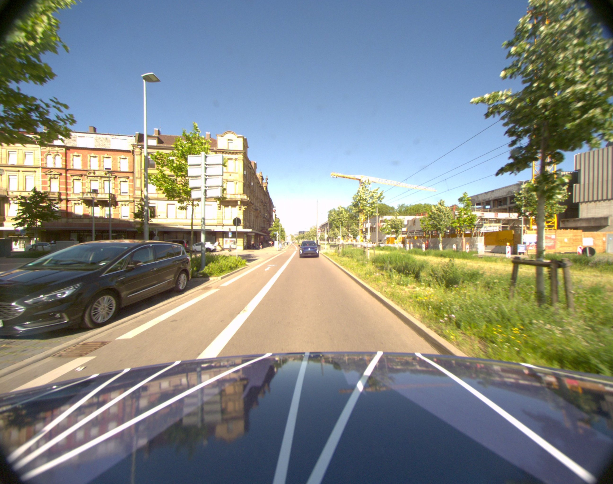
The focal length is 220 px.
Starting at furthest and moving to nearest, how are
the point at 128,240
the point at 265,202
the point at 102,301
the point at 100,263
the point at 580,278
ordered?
the point at 265,202
the point at 128,240
the point at 580,278
the point at 100,263
the point at 102,301

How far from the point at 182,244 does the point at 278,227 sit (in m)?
30.1

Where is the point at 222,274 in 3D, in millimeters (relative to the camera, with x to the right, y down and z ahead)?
(-4208, 1473, 10681)

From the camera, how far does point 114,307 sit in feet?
14.4

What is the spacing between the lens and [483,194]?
204 ft

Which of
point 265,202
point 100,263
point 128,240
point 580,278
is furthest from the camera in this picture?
point 265,202

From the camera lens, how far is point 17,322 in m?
3.09

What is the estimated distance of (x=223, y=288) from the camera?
321 inches

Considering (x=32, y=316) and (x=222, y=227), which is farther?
(x=222, y=227)

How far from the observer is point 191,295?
7.17 meters

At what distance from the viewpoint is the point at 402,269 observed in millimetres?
10315

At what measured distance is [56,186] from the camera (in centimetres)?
3167

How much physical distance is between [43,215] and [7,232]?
70.2 feet

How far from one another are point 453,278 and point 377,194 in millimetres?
8259

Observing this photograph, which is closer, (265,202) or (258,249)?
(258,249)

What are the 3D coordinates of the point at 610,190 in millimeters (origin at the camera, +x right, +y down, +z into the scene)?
(50599, -9032, 36001)

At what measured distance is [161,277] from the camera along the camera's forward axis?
5912mm

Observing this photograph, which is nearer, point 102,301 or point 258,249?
point 102,301

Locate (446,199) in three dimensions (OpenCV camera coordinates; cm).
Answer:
(1534, -493, 2378)

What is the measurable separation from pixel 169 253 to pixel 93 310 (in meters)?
2.77

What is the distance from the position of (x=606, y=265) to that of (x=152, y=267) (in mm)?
21091

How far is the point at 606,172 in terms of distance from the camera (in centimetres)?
3634

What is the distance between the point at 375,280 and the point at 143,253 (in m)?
6.86
